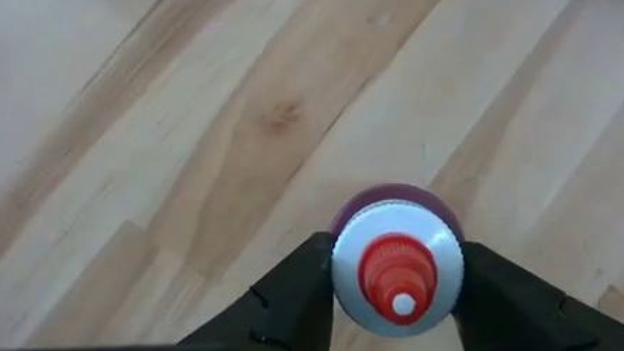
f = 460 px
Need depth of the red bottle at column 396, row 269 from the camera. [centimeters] The red bottle at column 396, row 269 is at a depth of 8.6 centimeters.
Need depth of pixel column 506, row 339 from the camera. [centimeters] Pixel column 506, row 339 is at a depth of 7.4 centimeters.
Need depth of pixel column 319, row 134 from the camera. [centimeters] Pixel column 319, row 134 is at a depth of 18.5 centimeters.
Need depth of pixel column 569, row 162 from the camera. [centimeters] Pixel column 569, row 162 is at a depth of 18.7 centimeters.
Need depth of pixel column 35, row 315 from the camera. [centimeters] Pixel column 35, row 315 is at a depth of 18.8 centimeters.
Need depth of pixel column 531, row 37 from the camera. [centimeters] Pixel column 531, row 37 is at a depth of 18.4 centimeters.
